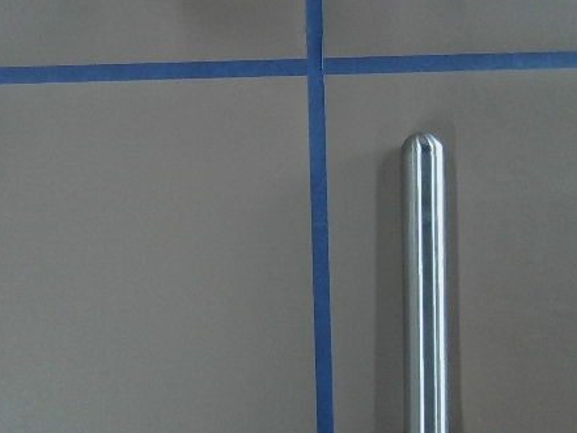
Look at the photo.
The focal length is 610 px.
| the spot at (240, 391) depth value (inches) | 14 |
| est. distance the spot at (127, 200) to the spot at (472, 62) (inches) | 9 |
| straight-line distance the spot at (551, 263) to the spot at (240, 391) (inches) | 8 |
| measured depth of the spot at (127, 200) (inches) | 14 |
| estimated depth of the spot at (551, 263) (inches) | 15 |
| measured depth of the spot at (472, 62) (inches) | 14 |
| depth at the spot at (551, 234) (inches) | 15 |
